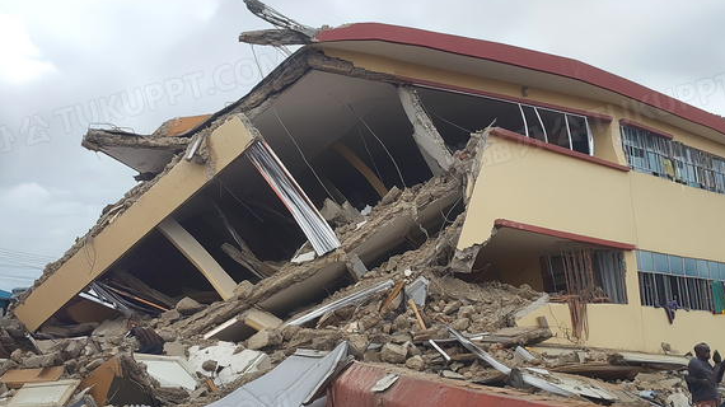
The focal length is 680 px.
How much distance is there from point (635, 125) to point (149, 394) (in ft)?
34.5

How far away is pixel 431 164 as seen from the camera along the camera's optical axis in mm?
11586

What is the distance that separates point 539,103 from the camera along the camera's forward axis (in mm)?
12349

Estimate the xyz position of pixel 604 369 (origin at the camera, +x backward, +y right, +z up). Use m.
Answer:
(-6.82, 2.43, -1.66)

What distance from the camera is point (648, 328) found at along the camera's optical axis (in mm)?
12667

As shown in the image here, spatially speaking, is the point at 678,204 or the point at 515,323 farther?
the point at 678,204

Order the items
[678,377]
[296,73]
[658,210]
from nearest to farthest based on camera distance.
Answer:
[678,377] < [296,73] < [658,210]

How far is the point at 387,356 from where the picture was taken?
21.2 ft

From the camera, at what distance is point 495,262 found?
13.6 m

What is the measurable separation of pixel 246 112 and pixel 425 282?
4271 millimetres

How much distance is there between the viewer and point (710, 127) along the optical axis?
15.0 meters

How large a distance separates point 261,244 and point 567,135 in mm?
6631

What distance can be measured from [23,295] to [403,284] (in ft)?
23.3

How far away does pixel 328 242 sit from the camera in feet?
34.0

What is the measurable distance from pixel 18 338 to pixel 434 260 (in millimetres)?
6123

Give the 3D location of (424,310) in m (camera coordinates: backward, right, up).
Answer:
(-9.01, 0.82, -1.43)

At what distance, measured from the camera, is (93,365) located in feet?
27.4

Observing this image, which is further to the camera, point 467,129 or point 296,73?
point 467,129

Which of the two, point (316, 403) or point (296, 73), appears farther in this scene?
point (296, 73)

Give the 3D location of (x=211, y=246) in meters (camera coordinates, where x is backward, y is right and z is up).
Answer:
(-14.12, -3.14, -0.89)

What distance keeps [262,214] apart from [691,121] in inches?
361

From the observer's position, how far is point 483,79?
1194 cm

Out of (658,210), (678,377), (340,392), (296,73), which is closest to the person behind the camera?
(340,392)
